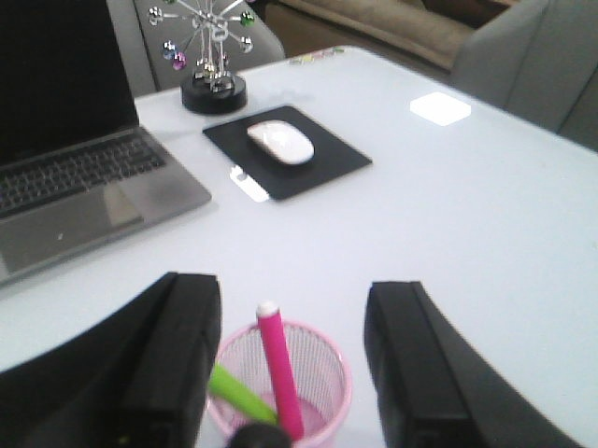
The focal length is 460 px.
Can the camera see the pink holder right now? Yes
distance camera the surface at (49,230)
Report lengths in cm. 49.2
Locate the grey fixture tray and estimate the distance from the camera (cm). Grey fixture tray not visible
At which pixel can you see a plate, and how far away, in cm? Not in this picture
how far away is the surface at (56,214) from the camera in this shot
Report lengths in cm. 51.2
